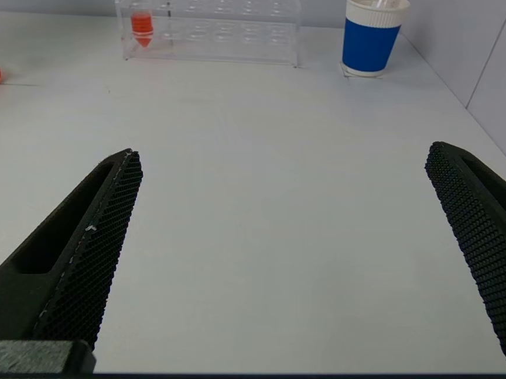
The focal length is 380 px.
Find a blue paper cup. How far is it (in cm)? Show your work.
Location: (372, 24)
Endpoints: (344, 32), (396, 36)
Span in pixels = √((396 − 344)² + (36 − 32)²) = 52 px
Actual span ≈ 6.3 cm
Depth = focal length × actual span / span in pixels = 380 × 6.3 / 52 = 46.0 cm
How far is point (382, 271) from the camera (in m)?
0.261
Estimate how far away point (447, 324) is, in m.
0.232
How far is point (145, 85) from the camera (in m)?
0.455
